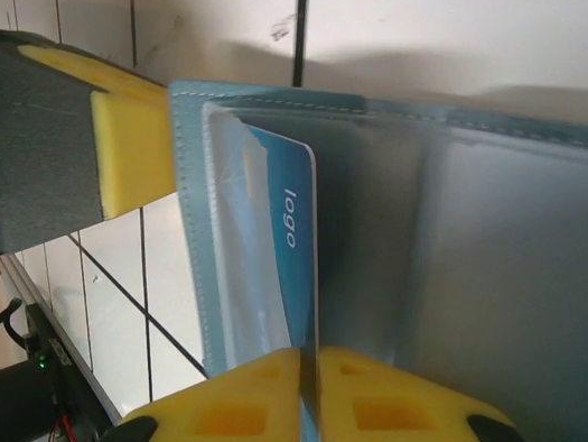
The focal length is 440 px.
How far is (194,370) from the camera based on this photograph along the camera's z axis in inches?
7.53

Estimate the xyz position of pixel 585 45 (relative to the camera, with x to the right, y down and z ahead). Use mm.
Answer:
(44, -26, 64)

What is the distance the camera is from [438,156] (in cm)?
8.6

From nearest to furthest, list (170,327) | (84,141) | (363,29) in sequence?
(363,29) < (84,141) < (170,327)

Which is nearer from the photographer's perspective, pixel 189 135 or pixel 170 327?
pixel 189 135

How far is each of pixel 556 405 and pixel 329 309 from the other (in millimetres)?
55

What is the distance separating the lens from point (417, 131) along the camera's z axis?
0.289 ft

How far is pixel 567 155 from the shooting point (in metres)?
0.069

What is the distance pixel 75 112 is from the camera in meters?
0.115

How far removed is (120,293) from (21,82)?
15.6 cm

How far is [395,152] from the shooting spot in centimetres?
9.3

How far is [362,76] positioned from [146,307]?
0.558 ft

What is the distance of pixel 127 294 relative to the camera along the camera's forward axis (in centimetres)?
23.8

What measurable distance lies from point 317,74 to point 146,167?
5.7 centimetres

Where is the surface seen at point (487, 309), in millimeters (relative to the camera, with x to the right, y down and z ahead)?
(37, 17, 84)

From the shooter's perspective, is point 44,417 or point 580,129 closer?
point 580,129

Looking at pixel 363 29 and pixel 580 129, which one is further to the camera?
pixel 363 29

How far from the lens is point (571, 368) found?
7.4 cm

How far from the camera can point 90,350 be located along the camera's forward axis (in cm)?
32.0

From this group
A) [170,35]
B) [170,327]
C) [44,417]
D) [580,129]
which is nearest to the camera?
[580,129]

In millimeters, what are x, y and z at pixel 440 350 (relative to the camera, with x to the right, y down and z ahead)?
(31, 27, 94)

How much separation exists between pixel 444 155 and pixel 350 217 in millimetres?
28
